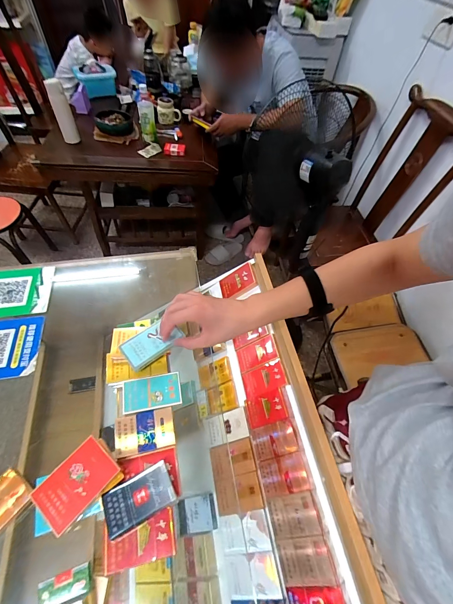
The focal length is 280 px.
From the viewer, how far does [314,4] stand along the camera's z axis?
1370 mm

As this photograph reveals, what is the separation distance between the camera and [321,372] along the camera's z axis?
1.434m

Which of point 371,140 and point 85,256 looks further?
point 85,256

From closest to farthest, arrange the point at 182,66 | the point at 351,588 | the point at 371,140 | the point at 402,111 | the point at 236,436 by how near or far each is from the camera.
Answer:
the point at 351,588 → the point at 236,436 → the point at 402,111 → the point at 371,140 → the point at 182,66

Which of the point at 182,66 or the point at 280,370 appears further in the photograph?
the point at 182,66

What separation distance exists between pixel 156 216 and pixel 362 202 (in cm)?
112.0

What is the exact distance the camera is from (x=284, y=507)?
1.517ft

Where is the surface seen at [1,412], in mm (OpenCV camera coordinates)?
(-993, 491, 1223)

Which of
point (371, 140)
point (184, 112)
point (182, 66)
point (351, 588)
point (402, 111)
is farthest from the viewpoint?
point (182, 66)

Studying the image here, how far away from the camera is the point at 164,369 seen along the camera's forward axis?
0.478m

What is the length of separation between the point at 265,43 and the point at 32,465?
68.96 inches

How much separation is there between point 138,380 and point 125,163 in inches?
40.30

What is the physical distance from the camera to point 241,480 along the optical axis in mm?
513

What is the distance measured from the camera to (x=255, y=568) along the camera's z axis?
17.75 inches

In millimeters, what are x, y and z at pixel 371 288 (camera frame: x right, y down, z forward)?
(211, -20, 404)

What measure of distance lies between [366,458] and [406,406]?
0.338 feet

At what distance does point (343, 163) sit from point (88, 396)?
991 mm

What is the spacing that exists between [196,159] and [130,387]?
3.601ft

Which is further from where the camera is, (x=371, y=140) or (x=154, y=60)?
(x=154, y=60)

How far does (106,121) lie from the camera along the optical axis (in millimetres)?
1225

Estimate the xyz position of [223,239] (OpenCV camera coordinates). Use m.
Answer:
(-0.020, -0.433, 1.904)

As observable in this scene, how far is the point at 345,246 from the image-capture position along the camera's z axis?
4.482 feet

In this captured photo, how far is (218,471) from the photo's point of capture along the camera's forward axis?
541mm
